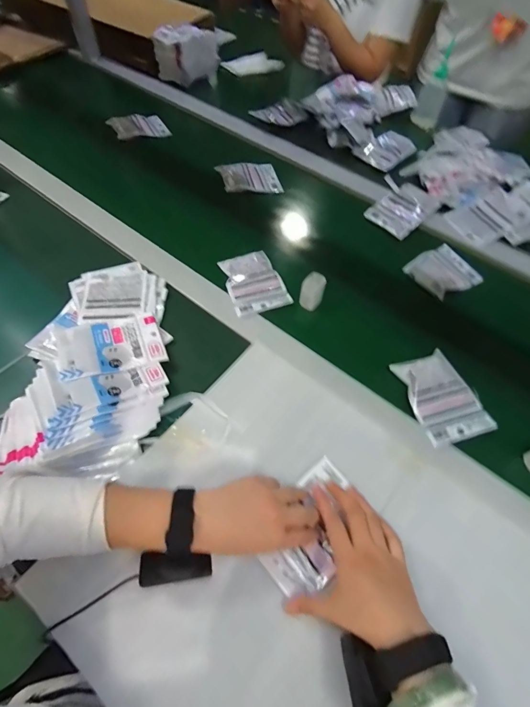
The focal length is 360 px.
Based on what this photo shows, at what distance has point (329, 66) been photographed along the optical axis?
1.098 m

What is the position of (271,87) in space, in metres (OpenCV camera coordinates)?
(0.019, -0.802, 1.095)

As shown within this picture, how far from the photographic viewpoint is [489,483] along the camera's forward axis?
17.37 inches

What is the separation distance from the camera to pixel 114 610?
378 mm

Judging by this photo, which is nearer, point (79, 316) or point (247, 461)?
point (247, 461)

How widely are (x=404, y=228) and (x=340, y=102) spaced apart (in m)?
0.459

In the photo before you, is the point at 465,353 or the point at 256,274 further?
the point at 465,353

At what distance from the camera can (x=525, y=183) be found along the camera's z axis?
0.789 meters

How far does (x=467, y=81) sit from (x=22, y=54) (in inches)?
51.80

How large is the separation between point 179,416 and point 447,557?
36.8cm

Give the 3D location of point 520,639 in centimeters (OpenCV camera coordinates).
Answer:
(26.0, 29.2, 37.1)

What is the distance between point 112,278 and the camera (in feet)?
1.991

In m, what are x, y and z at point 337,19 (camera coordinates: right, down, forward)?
(0.189, -0.870, 0.947)

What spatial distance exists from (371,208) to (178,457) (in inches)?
24.48

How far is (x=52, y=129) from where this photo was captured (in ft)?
4.048

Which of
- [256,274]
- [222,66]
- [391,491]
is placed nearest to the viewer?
[391,491]

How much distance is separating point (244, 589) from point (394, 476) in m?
0.223

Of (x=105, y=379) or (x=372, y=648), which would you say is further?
(x=105, y=379)

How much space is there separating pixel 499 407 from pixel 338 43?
1052 millimetres

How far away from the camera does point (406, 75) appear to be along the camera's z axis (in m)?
1.238

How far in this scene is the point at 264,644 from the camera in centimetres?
38.0

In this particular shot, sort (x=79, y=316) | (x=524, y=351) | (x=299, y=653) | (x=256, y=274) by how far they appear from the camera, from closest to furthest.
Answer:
(x=299, y=653) → (x=79, y=316) → (x=256, y=274) → (x=524, y=351)

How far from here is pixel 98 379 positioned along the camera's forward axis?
1.589 ft
